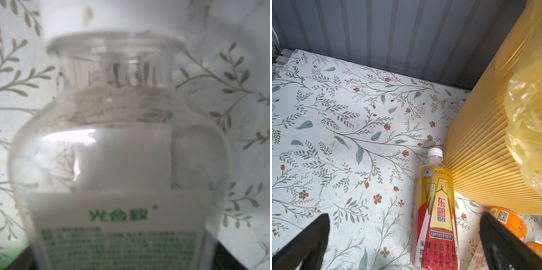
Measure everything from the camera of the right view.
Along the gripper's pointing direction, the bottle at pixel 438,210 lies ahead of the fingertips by 0.100 metres.
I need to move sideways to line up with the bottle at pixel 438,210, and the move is 0.055 metres right.
